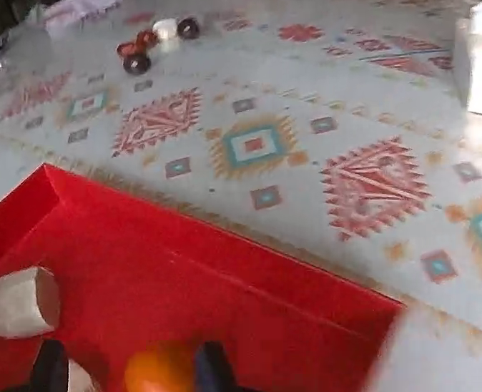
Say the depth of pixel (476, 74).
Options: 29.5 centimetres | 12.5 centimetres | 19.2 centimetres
29.5 centimetres
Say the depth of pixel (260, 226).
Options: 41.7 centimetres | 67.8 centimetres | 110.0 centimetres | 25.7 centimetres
25.7 centimetres
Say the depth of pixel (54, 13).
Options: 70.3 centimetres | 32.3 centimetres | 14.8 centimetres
70.3 centimetres
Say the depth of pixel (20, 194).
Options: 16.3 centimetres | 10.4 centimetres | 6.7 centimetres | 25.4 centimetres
25.4 centimetres
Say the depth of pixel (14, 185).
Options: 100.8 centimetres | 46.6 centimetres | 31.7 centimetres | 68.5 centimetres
31.7 centimetres
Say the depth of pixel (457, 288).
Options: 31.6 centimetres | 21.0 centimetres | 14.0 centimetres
21.0 centimetres
